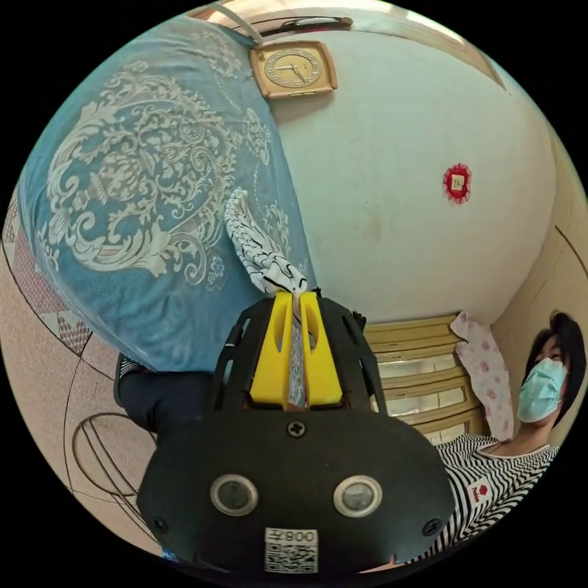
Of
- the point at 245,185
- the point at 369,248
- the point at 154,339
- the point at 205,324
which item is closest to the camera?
the point at 154,339

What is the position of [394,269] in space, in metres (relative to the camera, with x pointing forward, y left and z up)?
(1.560, -0.997, 0.303)

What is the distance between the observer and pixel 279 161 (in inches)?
32.20

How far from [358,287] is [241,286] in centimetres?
159.7

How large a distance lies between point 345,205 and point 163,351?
1372 millimetres

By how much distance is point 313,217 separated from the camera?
4.178 feet

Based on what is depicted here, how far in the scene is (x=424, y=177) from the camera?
863mm

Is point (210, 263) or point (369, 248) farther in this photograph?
point (369, 248)

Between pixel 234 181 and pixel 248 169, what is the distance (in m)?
0.14

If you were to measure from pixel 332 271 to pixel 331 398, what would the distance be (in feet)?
5.56

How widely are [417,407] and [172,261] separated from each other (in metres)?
2.42

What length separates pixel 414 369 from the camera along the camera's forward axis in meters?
1.72

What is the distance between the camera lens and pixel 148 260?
200mm

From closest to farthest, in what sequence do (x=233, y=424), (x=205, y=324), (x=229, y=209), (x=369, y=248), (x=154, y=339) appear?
(x=233, y=424), (x=154, y=339), (x=205, y=324), (x=229, y=209), (x=369, y=248)

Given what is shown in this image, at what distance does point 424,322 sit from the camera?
202.7cm

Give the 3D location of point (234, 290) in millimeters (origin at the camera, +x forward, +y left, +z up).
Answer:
(434, 161, 24)

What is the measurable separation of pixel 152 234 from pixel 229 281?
226 millimetres

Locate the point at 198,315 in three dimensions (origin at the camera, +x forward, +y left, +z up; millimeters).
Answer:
(302, 188, -31)

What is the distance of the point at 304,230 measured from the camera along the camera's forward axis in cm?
133.3

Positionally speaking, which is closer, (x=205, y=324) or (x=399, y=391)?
(x=205, y=324)

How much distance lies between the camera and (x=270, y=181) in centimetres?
69.7

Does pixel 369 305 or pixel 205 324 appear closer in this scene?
pixel 205 324

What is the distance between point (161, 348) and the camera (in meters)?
0.24
